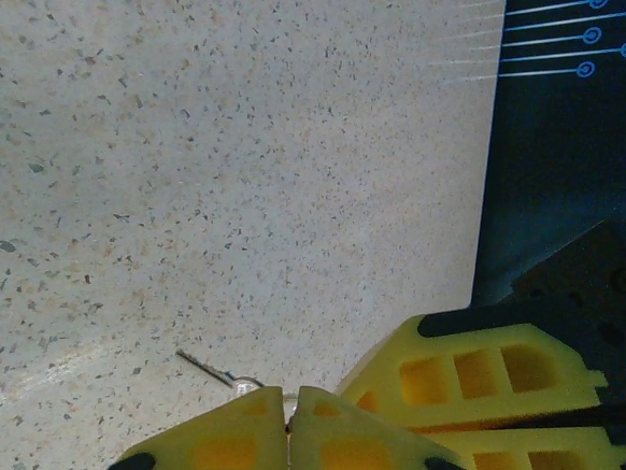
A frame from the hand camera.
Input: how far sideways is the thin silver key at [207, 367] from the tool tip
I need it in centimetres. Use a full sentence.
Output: The sideways correction needed to align the end effector with the thin silver key at [207, 367] is 4.1 centimetres left.
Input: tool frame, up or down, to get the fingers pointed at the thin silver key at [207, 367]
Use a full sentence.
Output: In the gripper's frame, pointing straight at the thin silver key at [207, 367] requires the gripper to move down.
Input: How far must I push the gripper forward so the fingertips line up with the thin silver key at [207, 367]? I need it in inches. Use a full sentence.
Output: Along the tool axis, the thin silver key at [207, 367] sits beyond the tool tip by 3.7 inches.
